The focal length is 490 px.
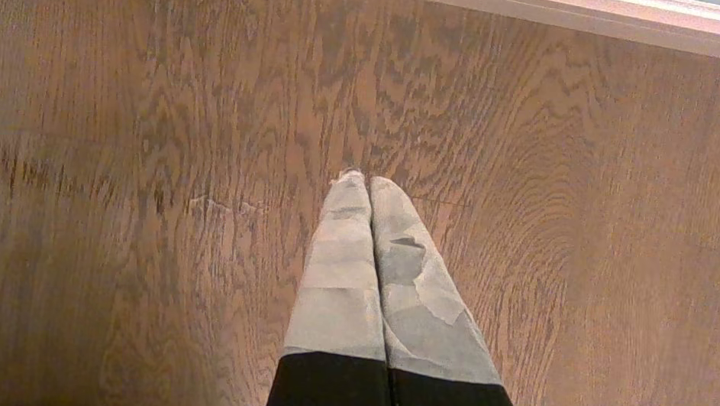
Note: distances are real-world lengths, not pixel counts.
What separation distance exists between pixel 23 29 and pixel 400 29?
0.43 m

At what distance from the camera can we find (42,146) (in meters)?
0.54

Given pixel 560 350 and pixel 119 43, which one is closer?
pixel 119 43

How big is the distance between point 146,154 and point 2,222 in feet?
0.61

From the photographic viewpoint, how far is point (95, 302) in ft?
1.82

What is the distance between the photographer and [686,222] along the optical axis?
0.64 metres

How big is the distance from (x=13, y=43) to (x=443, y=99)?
1.640ft

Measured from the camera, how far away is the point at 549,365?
629 mm

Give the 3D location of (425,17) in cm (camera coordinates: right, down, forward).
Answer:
(7.6, -21.7, 58.8)

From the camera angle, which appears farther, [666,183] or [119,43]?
[666,183]

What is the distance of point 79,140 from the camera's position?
54.6 cm

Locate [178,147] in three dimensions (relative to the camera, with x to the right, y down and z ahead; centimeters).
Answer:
(-21.1, -6.5, 56.0)

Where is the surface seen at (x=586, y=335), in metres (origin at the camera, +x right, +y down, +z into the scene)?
(0.282, 0.166, 0.633)

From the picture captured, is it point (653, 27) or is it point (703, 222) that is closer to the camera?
point (653, 27)

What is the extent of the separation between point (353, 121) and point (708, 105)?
440 millimetres

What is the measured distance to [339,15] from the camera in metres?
0.57

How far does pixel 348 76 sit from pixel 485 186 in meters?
0.21

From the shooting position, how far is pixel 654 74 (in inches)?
24.69

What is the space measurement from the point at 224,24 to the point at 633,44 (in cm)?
48.8

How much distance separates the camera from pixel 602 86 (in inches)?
24.39

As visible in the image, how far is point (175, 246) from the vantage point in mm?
565
